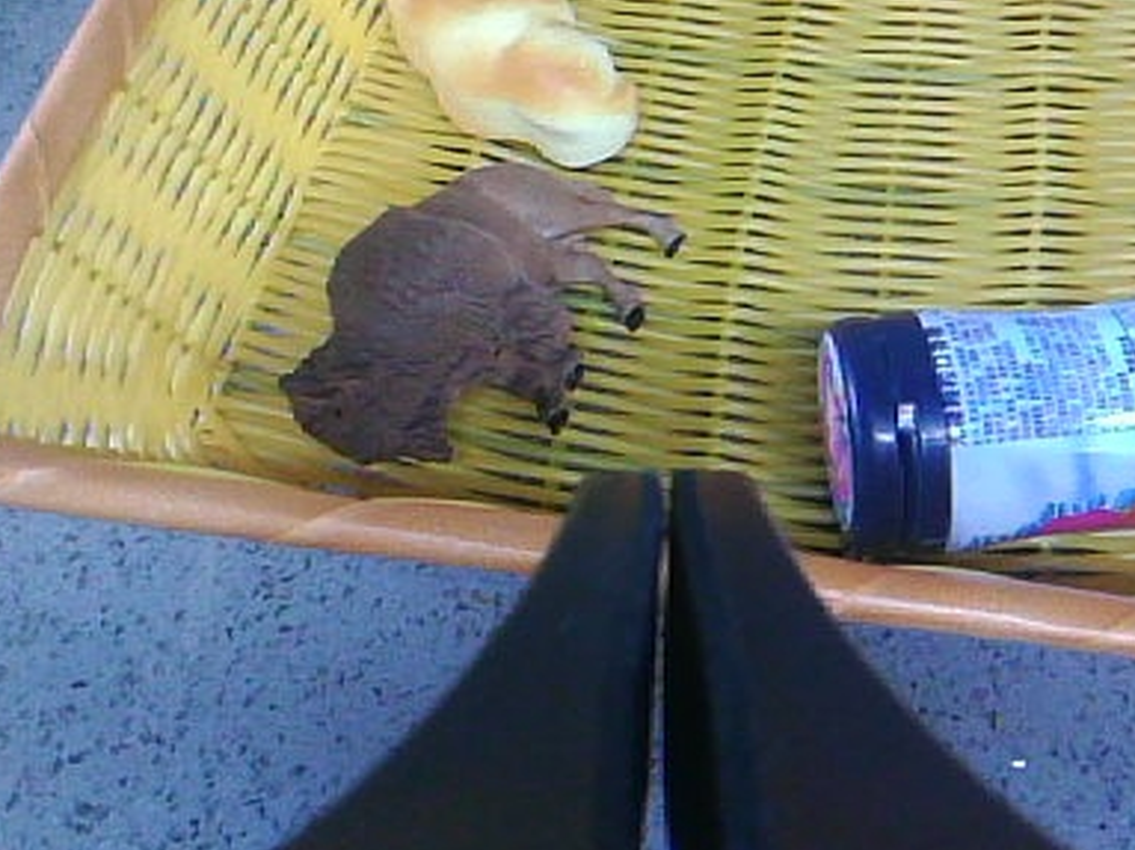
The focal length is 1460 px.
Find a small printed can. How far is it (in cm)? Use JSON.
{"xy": [979, 427], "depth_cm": 27.3}
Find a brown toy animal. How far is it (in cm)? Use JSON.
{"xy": [445, 288], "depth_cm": 31.2}
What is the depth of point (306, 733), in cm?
30.1
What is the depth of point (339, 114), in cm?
37.7
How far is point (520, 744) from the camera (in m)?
0.074
